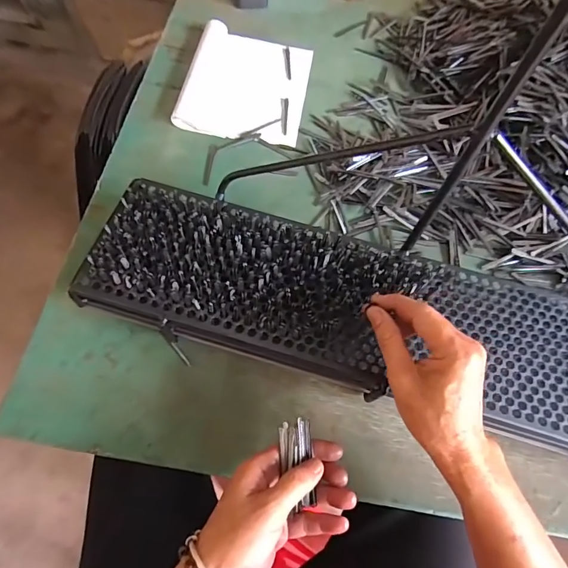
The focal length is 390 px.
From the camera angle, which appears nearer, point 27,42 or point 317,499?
point 317,499

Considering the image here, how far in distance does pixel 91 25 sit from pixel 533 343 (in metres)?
1.388

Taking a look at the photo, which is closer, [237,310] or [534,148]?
[237,310]

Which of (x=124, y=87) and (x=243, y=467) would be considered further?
(x=124, y=87)

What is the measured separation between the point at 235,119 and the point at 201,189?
0.124 meters

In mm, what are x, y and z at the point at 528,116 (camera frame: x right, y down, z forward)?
(322, -221, 518)

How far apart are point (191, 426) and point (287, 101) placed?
458mm

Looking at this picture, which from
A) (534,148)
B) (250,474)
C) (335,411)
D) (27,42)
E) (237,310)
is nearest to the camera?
(250,474)

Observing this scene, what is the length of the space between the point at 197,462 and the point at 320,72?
568 mm

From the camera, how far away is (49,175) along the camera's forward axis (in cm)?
127.0

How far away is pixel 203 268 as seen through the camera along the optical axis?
14.66 inches

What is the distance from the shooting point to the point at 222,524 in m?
0.274

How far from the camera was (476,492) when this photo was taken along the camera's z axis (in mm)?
268

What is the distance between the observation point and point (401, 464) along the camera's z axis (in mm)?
382

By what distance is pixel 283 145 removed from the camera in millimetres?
545

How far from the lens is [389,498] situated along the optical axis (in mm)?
371

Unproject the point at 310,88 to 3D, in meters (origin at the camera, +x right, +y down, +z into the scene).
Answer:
(0.040, -0.295, 0.592)

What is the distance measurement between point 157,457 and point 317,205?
341 mm

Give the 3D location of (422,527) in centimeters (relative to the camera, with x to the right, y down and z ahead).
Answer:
(14.4, 25.4, 40.9)

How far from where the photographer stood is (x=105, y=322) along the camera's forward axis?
0.422 metres

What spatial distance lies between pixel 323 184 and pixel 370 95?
0.185m

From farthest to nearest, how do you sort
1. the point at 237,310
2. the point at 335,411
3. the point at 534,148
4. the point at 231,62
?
1. the point at 231,62
2. the point at 534,148
3. the point at 335,411
4. the point at 237,310

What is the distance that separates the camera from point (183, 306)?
36.5cm
